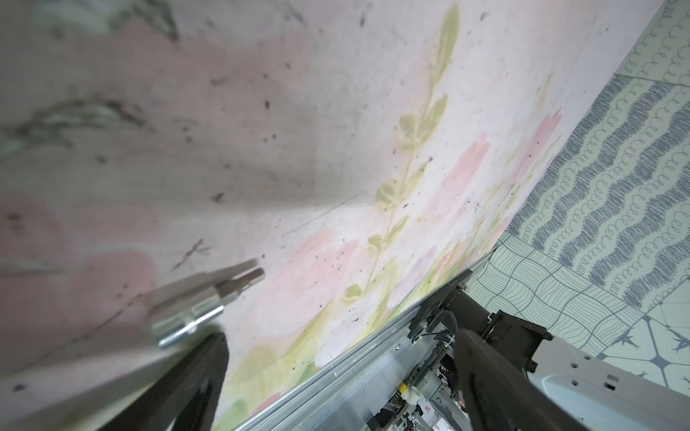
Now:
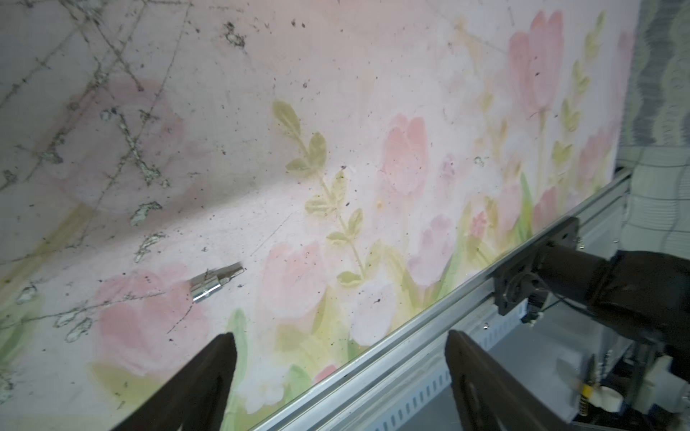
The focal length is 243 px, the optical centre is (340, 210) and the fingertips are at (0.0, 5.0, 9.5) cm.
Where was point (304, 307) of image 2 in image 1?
[294, 324]
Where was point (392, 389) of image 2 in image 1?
[311, 410]
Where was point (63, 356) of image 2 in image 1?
out of view
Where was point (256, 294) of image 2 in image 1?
[253, 298]
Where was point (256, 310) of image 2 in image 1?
[241, 322]
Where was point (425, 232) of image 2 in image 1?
[420, 258]
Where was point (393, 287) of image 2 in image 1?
[373, 306]
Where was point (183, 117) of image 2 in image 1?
out of view
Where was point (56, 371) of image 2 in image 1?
out of view
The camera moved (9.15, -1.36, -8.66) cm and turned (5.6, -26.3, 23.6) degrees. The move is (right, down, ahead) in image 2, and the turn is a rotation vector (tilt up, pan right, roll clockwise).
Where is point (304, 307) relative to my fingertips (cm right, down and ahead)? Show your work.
In image 1: (294, 324)
Lens distortion: small
Corrected for the turn = (294, 324) rotated by (-5.6, 26.3, -23.6) degrees = (468, 349)
Parallax in x = 468 - 304 = 164 px
Pixels from centre = 468 - 340 = 128 px
Depth = (focal length * move right - pixels from centre * move ahead) / parallax = (243 * 9.15 - 128 * (-8.66)) / 164 = (2223.45 - (-1108.48)) / 164 = 3331.93 / 164 = 20.3 cm
Right of the camera ~ -3.1 cm
Down from the camera ~ 7.7 cm
From the fingertips = (right, down, depth) - fingertips = (-3.1, 7.7, 20.3) - (0.0, 5.0, 9.5) = (-3.1, 2.7, 10.8) cm
Would closing now pinch that exact spot? no
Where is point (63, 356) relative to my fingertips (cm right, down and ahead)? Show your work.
In image 1: out of view, so can't triangulate
Depth by eye ~ 13.9 cm
Right of the camera ~ -15.9 cm
Down from the camera ~ 7.9 cm
From the fingertips = (right, down, depth) - fingertips = (-15.9, 7.9, 13.9) - (0.0, 5.0, 9.5) = (-15.9, 2.9, 4.4) cm
Would closing now pinch that exact spot? no
